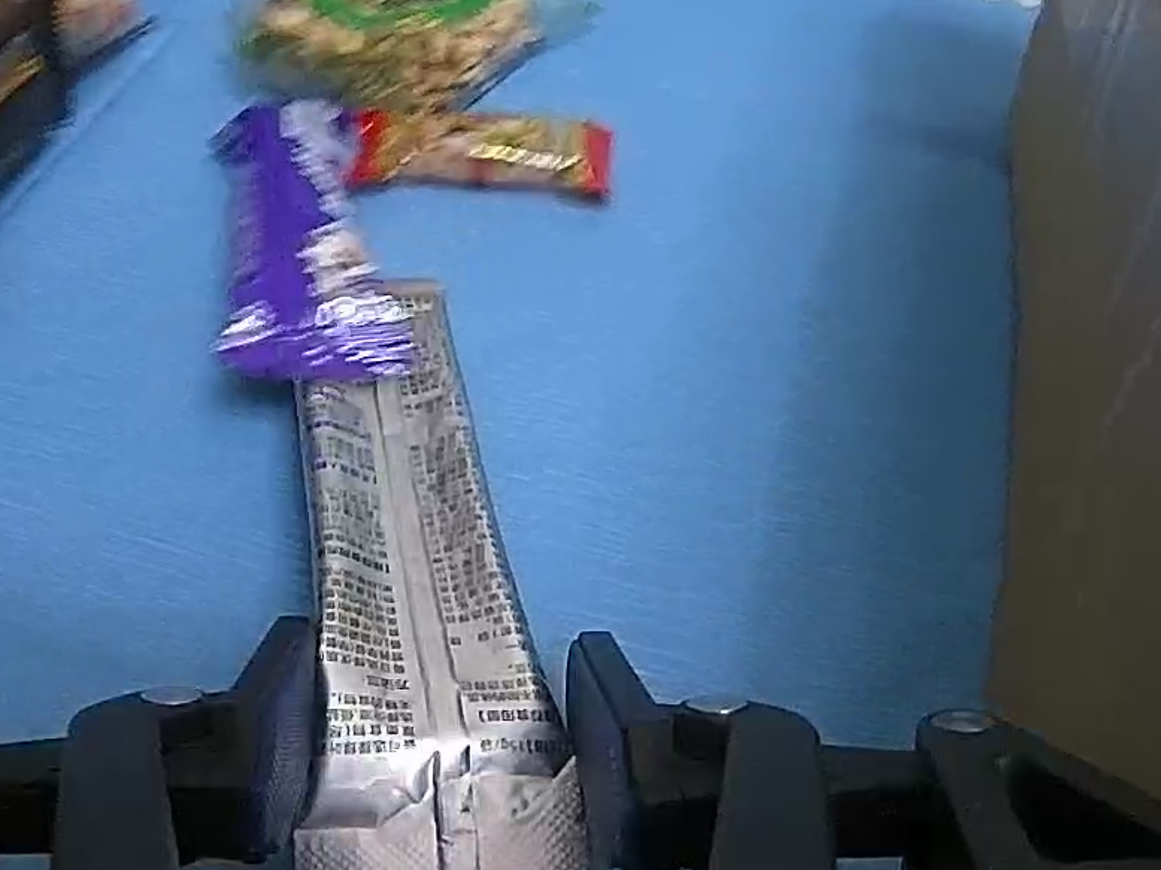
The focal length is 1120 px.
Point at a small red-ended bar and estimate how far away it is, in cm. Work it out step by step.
Location: (482, 152)
Edge pixels: (354, 145), (610, 161)
Apparent size = √((610 - 354)² + (161 - 145)²) = 256 px
True size ≈ 6.8 cm
Depth = focal length × true size / apparent size = 1120 × 6.8 / 256 = 29.8 cm
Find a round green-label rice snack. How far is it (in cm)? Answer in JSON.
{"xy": [393, 11], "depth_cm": 30.5}
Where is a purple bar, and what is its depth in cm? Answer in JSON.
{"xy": [296, 242], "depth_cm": 23.3}
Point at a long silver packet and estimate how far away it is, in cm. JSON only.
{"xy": [415, 555], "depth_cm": 15.4}
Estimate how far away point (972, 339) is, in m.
0.252
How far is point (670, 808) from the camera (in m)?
0.092
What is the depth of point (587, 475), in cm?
22.8
